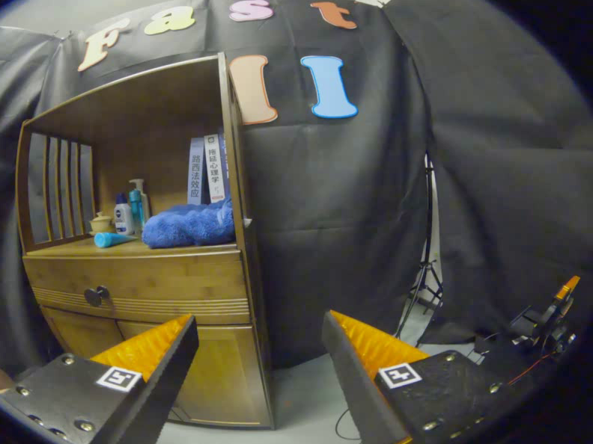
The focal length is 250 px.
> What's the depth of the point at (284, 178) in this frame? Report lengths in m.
about 0.75 metres
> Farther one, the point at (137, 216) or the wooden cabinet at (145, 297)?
the point at (137, 216)
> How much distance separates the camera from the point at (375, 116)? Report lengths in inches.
about 30 inches
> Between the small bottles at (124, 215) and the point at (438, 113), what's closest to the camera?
the small bottles at (124, 215)
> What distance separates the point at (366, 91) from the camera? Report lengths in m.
about 0.75 metres
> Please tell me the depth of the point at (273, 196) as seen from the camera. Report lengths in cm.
about 74 centimetres
